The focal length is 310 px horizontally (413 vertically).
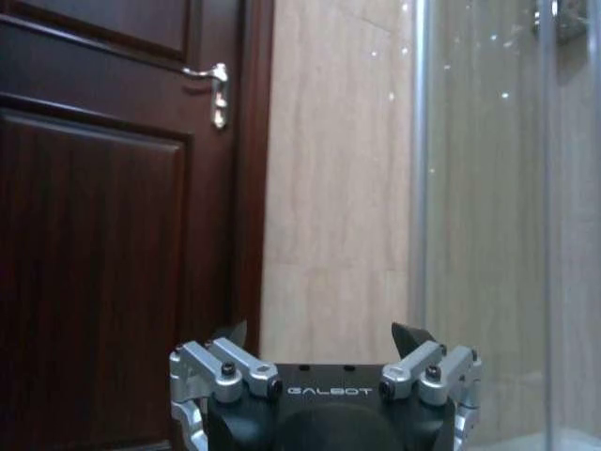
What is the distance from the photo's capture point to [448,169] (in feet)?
3.48

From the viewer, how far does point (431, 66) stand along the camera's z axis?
100.5 centimetres

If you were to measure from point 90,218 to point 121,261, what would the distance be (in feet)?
0.34

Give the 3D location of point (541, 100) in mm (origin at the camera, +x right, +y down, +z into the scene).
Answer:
(1016, -429, 1315)

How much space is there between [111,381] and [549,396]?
1.55m

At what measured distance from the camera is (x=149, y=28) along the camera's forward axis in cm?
79.5

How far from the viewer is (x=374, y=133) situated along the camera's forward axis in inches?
37.31

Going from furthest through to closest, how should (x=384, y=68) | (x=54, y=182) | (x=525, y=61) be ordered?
(x=525, y=61) → (x=384, y=68) → (x=54, y=182)

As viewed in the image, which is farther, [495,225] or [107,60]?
[495,225]

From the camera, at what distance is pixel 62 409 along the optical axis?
2.314 feet

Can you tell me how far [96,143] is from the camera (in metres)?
0.74

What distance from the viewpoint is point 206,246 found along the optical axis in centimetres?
83.2

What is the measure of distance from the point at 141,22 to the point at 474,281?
1.21 metres

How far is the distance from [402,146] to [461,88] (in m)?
0.34

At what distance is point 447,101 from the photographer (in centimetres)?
107.7

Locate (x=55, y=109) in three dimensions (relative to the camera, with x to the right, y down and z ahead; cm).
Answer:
(-58.7, -21.6, 70.8)

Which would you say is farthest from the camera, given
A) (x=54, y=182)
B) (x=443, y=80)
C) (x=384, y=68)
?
(x=443, y=80)

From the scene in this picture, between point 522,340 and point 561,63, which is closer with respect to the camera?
point 522,340

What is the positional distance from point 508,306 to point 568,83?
2.716ft

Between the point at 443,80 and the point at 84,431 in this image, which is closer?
the point at 84,431

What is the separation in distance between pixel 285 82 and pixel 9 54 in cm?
62.5

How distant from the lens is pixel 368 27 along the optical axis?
960mm

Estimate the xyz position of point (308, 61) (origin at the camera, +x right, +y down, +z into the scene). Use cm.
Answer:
(0.7, -36.6, 87.2)
